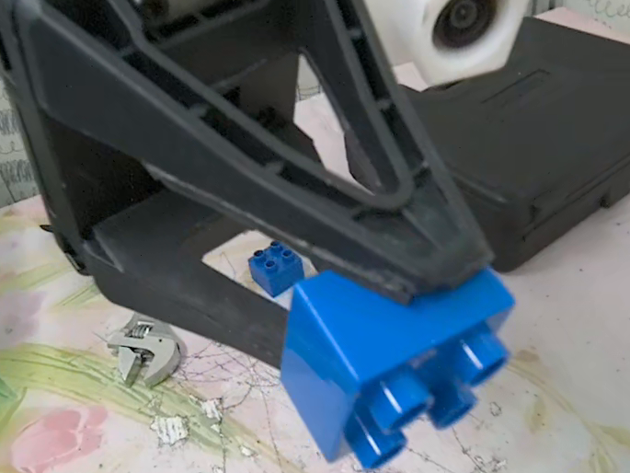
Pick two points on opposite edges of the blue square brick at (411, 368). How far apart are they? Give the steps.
Actual span ≈ 3.9 cm
Endpoints: (281, 371), (501, 367)
Apparent span = √((501 - 281)² + (371 - 367)²) = 220 px
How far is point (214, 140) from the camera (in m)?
0.101
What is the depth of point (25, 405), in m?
0.444
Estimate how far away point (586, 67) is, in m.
0.503
